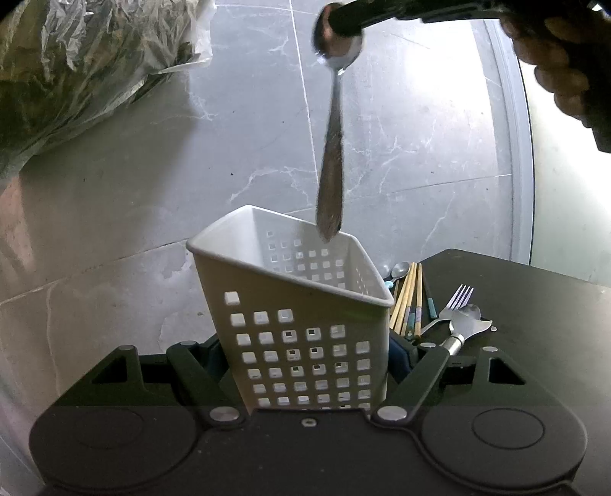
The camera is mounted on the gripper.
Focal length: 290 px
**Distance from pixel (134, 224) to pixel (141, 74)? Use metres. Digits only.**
0.157

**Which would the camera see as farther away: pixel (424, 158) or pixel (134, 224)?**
pixel (424, 158)

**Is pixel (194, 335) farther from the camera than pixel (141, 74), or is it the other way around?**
pixel (194, 335)

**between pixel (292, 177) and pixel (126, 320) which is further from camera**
pixel (292, 177)

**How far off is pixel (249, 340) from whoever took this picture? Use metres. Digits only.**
0.107

